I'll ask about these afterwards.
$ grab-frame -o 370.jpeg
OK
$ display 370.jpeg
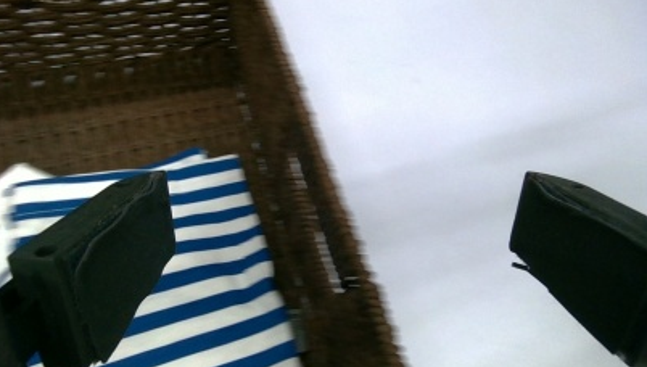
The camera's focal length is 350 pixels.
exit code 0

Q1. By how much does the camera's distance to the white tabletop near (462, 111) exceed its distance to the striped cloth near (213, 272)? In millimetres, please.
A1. Depth difference is 133 millimeters.

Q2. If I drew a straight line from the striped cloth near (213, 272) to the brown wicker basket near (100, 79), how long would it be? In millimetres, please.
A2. About 184 millimeters.

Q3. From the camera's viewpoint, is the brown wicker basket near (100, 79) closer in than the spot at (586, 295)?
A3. No.

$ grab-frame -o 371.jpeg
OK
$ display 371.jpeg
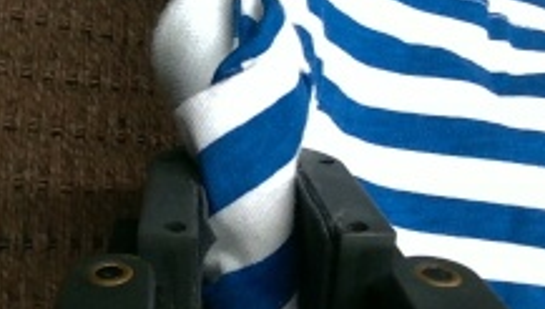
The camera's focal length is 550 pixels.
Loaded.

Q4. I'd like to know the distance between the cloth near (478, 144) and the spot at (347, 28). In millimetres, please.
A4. Straight line: 42 millimeters.

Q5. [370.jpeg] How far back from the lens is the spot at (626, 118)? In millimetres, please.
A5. 380 millimeters, roughly.

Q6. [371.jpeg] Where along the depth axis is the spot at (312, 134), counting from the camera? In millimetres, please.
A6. 119 millimeters.

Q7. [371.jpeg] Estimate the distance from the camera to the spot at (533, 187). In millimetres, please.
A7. Depth: 137 millimeters.

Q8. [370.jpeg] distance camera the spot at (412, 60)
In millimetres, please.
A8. Around 351 millimeters.

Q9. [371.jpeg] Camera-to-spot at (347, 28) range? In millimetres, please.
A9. Roughly 133 millimeters from the viewpoint.

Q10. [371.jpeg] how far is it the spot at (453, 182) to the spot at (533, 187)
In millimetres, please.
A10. Best guess: 20 millimeters.

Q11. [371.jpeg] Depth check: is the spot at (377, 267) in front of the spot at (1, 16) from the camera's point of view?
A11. Yes.

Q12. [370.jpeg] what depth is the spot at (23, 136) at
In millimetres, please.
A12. Estimated at 240 millimeters.

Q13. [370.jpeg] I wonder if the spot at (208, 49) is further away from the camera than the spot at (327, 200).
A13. Yes.

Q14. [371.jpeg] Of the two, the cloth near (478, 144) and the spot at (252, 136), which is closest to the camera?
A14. Pretty sure it's the spot at (252, 136).

